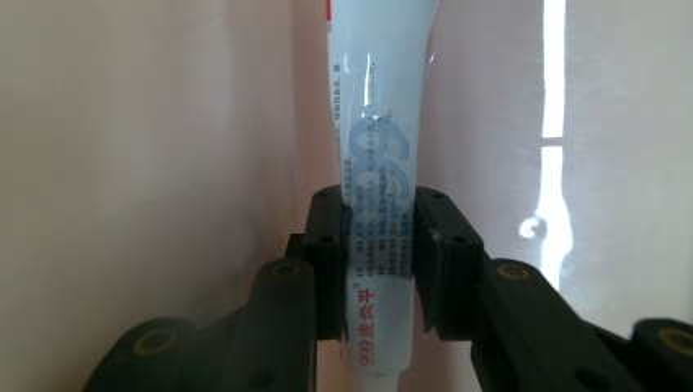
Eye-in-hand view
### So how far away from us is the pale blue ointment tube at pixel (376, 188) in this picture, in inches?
3.6 inches

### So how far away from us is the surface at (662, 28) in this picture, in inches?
4.1 inches

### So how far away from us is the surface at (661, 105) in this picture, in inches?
4.2 inches

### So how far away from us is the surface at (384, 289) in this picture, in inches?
3.8 inches

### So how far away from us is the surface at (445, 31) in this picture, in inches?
4.8 inches

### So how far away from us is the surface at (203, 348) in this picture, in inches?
2.4 inches

